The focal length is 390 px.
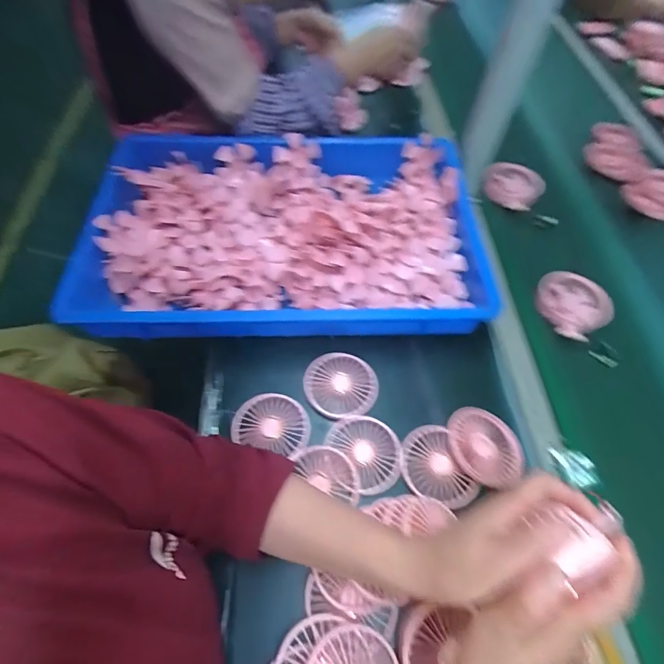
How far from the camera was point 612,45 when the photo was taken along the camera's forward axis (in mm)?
1055

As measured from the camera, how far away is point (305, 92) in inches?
26.11

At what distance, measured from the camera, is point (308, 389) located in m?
0.49

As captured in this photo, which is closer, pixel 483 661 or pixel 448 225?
pixel 483 661

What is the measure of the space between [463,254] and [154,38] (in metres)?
0.61

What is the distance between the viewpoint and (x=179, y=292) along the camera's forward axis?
535 millimetres

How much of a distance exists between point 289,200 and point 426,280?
0.27 m

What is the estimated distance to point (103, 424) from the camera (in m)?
0.25

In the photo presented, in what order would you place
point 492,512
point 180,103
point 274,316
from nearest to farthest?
point 492,512 → point 274,316 → point 180,103

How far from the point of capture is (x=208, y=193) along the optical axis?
60.4 centimetres

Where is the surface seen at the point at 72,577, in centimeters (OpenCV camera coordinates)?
(-13.5, 12.8, 20.2)

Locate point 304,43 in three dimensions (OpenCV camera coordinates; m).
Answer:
(-0.063, -0.665, 0.895)

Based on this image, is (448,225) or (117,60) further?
(117,60)

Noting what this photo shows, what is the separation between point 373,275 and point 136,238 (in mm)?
340

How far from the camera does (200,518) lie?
0.32 meters

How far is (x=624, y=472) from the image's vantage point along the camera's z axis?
575mm

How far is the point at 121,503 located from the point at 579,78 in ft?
2.48

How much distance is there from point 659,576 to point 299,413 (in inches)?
21.34

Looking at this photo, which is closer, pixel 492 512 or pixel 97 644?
pixel 97 644

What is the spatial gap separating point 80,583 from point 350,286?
422mm

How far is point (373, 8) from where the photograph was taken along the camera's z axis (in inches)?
42.92

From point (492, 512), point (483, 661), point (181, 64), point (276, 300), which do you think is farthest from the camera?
point (181, 64)

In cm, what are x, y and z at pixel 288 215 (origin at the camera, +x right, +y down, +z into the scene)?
(-7.1, -18.9, 63.2)
